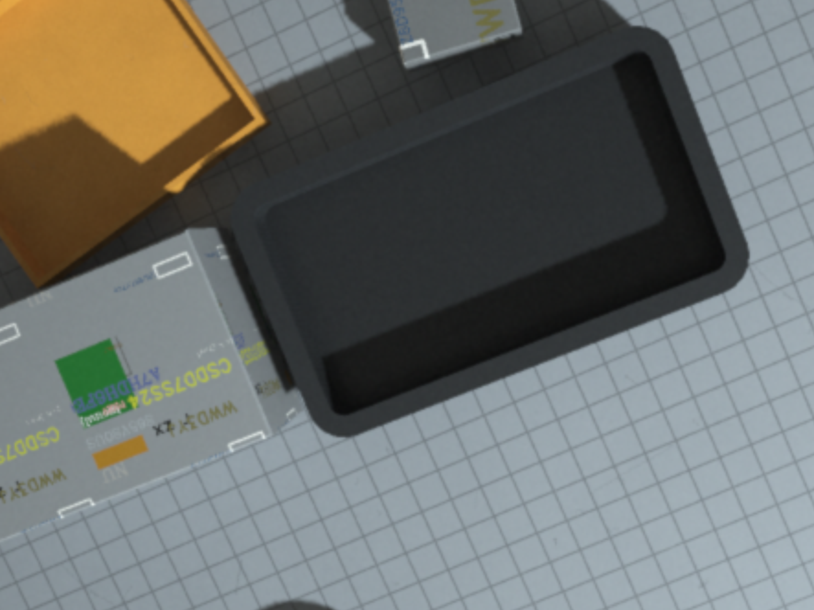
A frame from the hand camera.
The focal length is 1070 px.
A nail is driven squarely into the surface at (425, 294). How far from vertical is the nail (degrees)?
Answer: 0
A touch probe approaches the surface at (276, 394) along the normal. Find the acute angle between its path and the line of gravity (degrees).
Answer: 90
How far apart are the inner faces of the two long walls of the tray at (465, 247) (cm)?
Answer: 7.9
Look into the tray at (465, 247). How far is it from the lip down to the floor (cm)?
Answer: 1.8
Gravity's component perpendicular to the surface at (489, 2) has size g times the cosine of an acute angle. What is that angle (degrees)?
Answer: 0
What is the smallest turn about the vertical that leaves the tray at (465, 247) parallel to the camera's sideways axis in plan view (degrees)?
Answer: 22
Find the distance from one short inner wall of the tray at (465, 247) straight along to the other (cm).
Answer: 14.7
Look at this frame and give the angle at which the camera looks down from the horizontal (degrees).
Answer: 82
